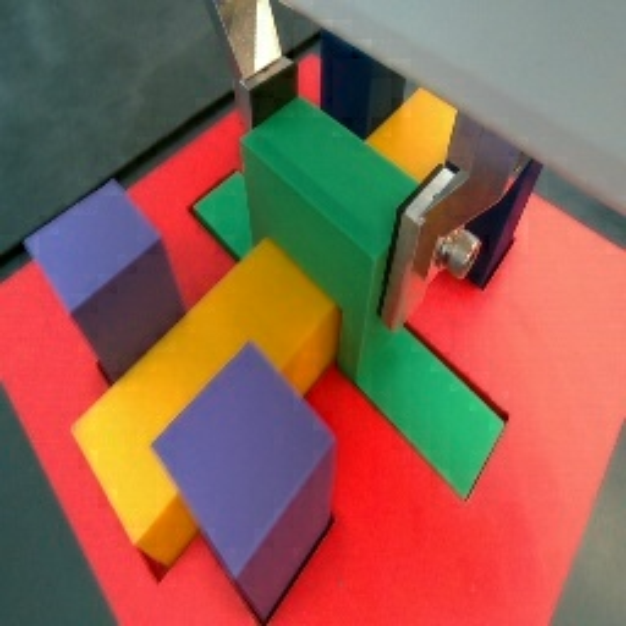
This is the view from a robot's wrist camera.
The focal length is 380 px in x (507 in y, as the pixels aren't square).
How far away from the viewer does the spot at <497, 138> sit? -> The camera is 3in from the spot at <497, 138>.
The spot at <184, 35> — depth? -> Its depth is about 12in.
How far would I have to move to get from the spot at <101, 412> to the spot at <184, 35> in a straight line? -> They're about 11in apart.
